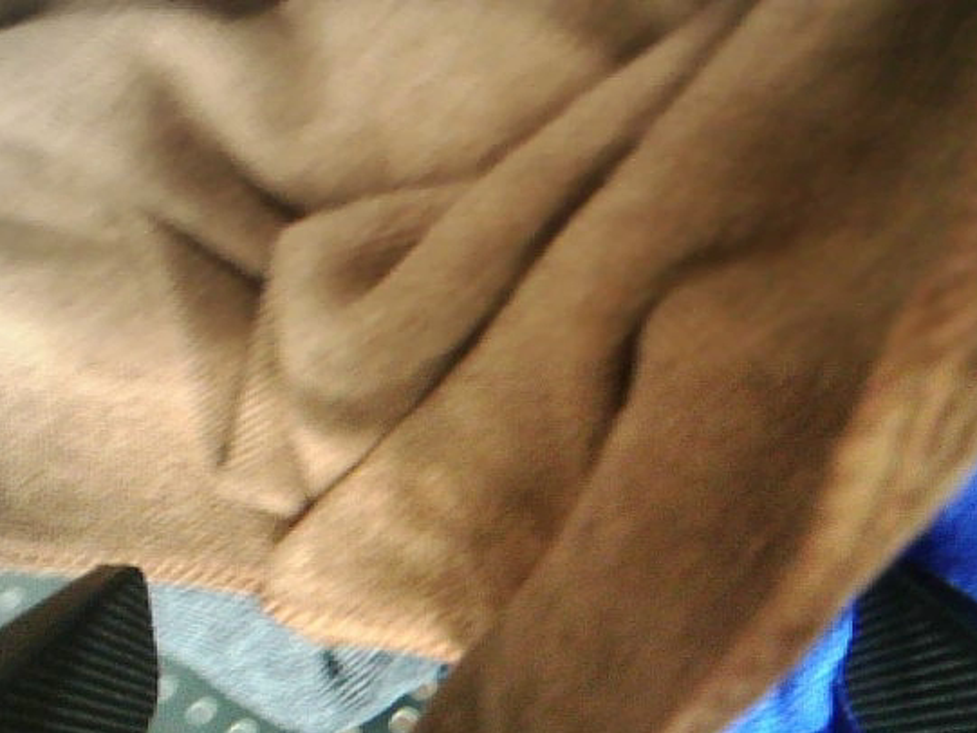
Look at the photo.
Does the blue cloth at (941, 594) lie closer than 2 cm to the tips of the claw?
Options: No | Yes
No
